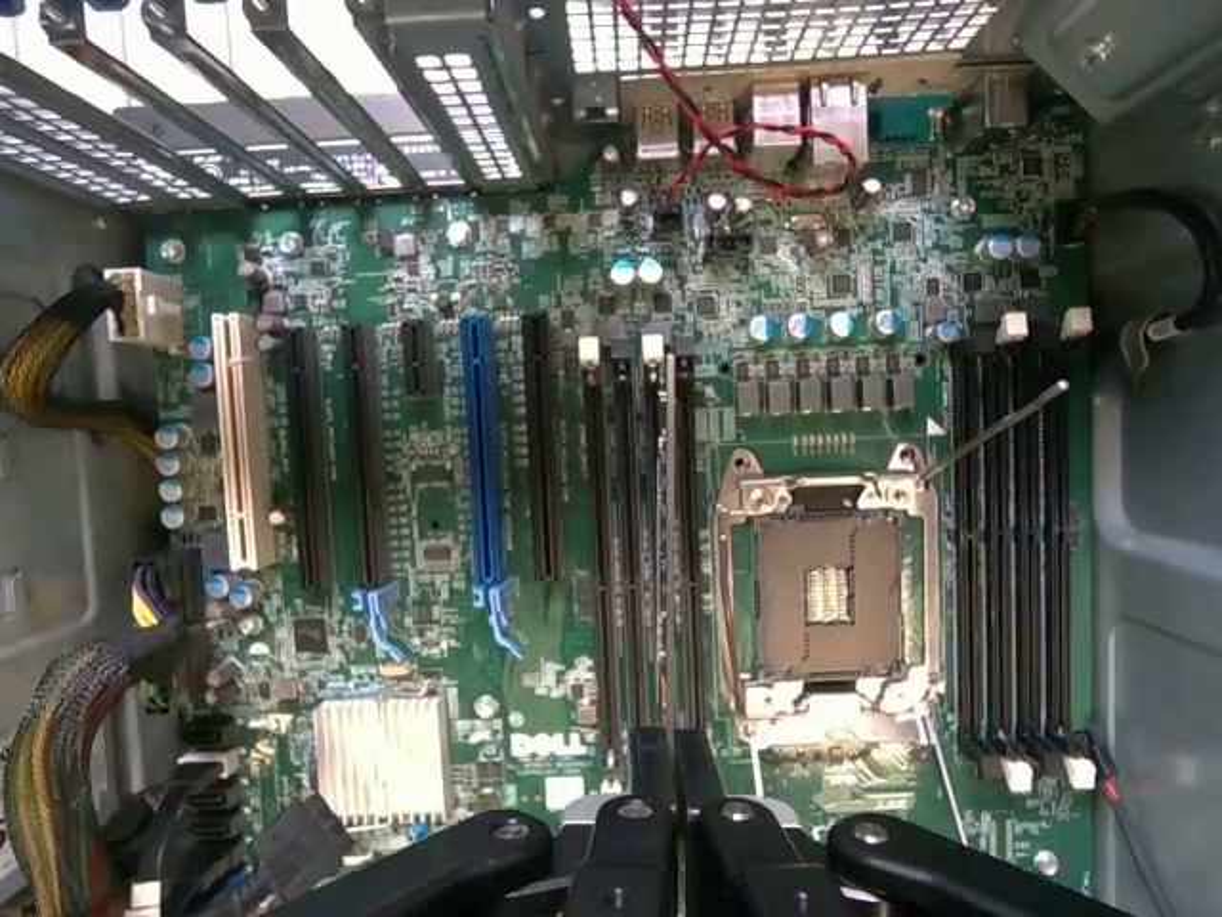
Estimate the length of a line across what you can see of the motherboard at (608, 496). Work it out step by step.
Actual span: about 31.7 cm
Edges: (165, 500), (1089, 493)
Span in pixels = sqrt((1089 - 165)^2 + (500 - 493)^2) = 924 px
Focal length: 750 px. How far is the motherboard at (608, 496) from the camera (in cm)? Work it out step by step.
Distance = focal length * actual span / span in pixels = 750 * 31.7 / 924 = 25.7 cm
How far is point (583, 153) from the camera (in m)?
0.255
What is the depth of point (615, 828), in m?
0.096
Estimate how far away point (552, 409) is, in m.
0.257
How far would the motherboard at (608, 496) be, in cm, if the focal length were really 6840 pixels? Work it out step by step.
Distance = focal length * actual span / span in pixels = 6840 * 31.7 / 924 = 234.7 cm
